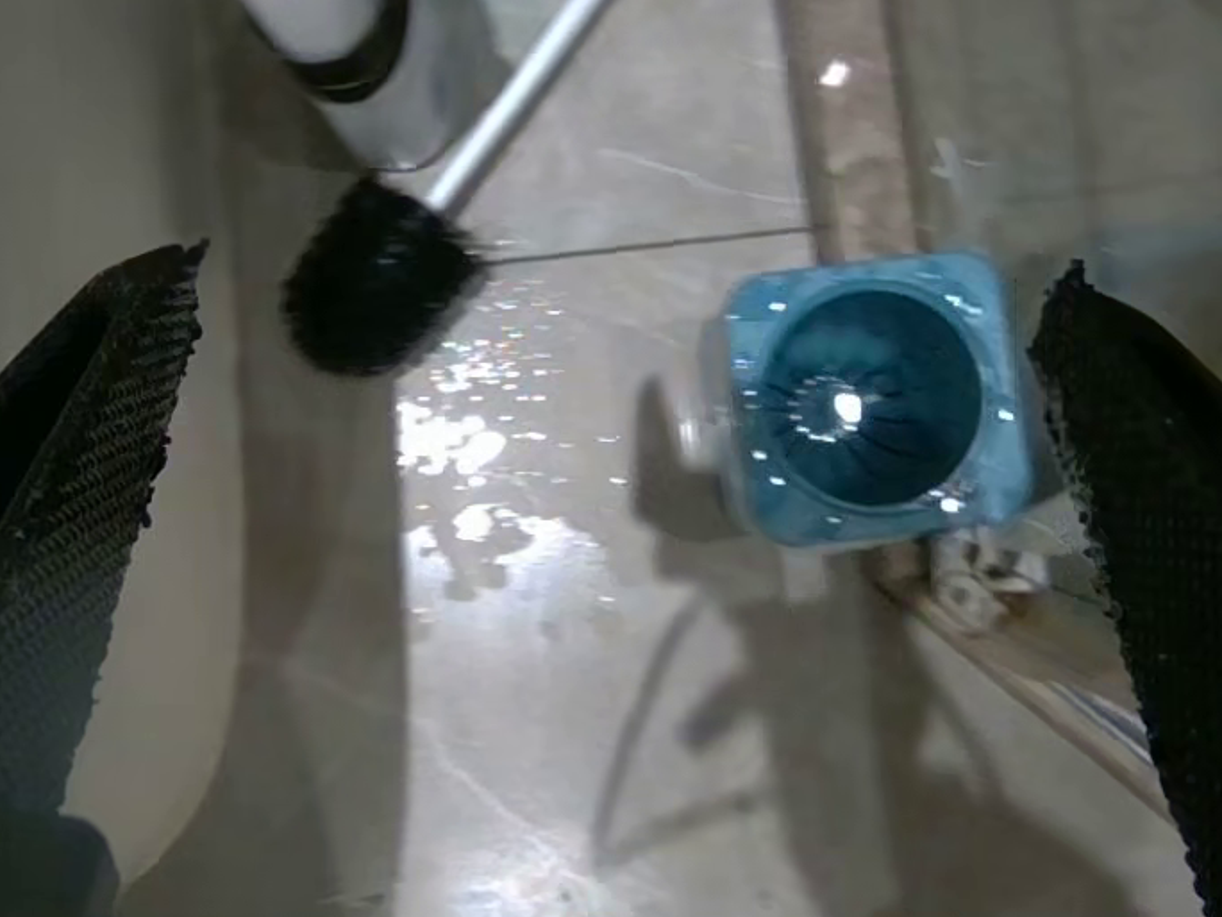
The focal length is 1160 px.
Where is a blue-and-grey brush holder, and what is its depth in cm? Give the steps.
Position in the image: (863, 347)
Endpoints: (852, 264), (886, 543)
Span in the image = sqrt((886 - 852)^2 + (543 - 264)^2) = 281 px
Physical span ≈ 10.3 cm
Distance from the camera = focal length * physical span / span in the image = 1160 * 10.3 / 281 = 42.5 cm
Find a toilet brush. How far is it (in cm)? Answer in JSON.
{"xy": [386, 270], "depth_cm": 56.1}
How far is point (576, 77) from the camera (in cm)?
61.2
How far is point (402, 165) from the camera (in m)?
0.600
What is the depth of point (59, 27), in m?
0.460
